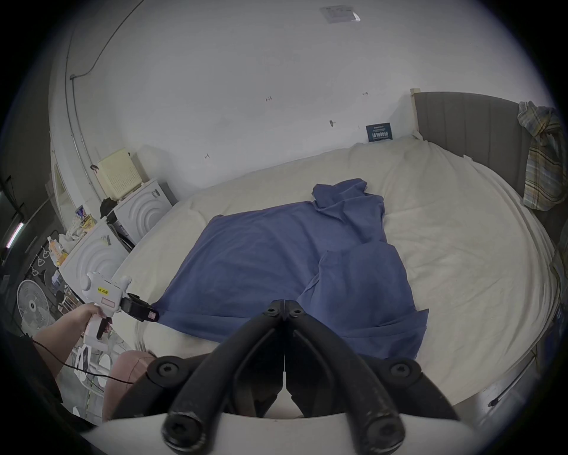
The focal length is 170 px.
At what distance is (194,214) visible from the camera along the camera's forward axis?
2.726 feet

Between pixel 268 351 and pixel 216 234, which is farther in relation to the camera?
pixel 216 234

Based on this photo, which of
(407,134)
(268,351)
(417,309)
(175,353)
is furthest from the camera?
(407,134)

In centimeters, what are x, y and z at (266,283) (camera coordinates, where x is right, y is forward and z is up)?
(-3.6, 33.1, -11.3)

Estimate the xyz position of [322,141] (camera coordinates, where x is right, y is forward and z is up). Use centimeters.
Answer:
(25.6, 100.9, 57.5)

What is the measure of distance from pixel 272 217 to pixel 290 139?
2.530 feet

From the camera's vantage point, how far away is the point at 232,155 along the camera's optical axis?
1178mm

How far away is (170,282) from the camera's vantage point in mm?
436

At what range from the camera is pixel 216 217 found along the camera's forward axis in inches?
26.69

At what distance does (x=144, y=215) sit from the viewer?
3.675 feet

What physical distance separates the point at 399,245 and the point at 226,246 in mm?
456

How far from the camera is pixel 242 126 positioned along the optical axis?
1028mm

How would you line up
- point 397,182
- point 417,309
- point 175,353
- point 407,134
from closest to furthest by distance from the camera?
point 417,309
point 175,353
point 397,182
point 407,134

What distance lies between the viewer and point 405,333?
5.92 inches

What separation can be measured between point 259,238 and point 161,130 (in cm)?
150.5

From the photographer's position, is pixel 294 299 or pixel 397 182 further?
pixel 397 182

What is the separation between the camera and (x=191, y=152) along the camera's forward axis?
1.20 m

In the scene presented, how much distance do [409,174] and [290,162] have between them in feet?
2.47

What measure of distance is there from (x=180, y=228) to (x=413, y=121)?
5.149 ft

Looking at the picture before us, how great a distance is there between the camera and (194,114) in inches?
39.03

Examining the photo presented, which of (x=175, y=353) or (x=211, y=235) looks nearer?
(x=175, y=353)

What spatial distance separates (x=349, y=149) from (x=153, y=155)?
1.77 metres

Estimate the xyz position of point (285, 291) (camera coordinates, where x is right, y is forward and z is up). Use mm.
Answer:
(2, 300, -119)
